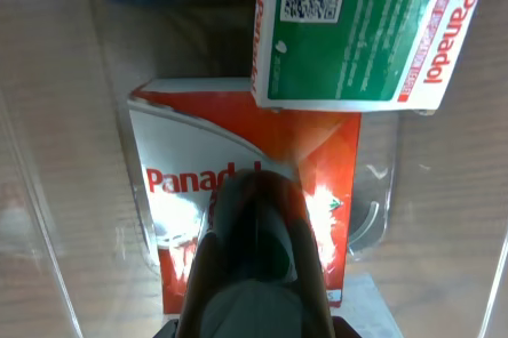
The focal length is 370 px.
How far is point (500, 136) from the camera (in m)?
0.16
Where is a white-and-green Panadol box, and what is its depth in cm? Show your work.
Position in the image: (354, 55)
Edges: (253, 55), (457, 55)
Size in the image = 457 − 253 = 204 px
Actual size ≈ 5.3 cm
Distance from the camera = focal length × actual size / size in the image = 370 × 5.3 / 204 = 9.6 cm
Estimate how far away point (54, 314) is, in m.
0.18
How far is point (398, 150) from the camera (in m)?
0.16
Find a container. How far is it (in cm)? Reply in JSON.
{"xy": [13, 240], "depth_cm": 16.7}
